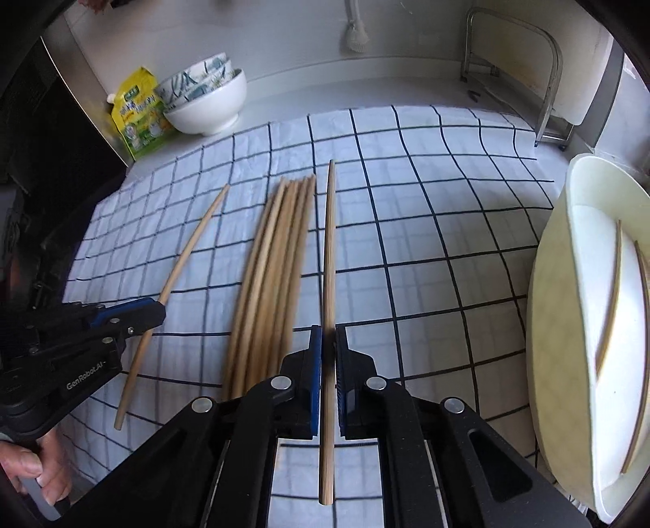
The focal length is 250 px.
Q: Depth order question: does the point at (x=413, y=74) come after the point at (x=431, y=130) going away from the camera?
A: yep
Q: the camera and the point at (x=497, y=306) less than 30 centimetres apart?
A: yep
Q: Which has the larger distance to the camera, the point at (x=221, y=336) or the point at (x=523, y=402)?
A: the point at (x=221, y=336)
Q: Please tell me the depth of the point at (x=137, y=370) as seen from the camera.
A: about 15.6 centimetres
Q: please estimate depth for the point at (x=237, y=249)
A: about 20.0 centimetres
